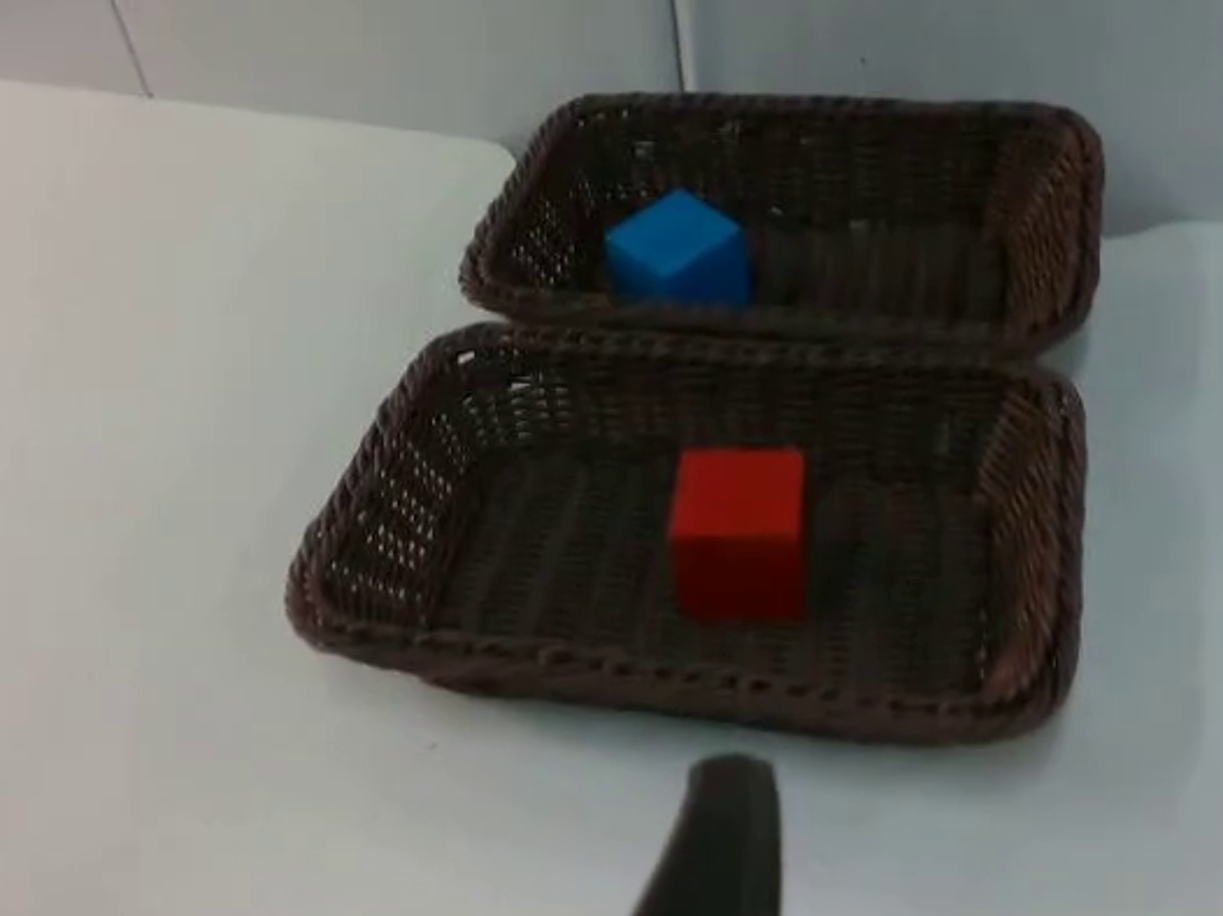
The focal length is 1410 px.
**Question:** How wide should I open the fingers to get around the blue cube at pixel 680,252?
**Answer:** about 6.5 centimeters

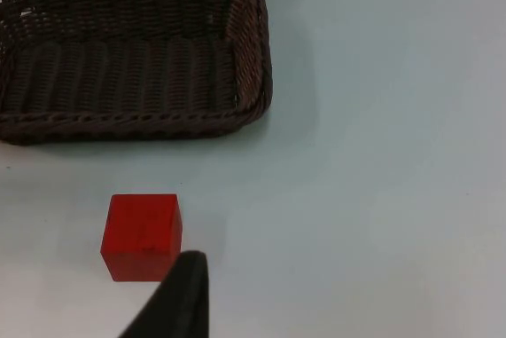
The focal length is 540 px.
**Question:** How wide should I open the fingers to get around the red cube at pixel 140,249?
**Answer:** about 5.8 centimeters

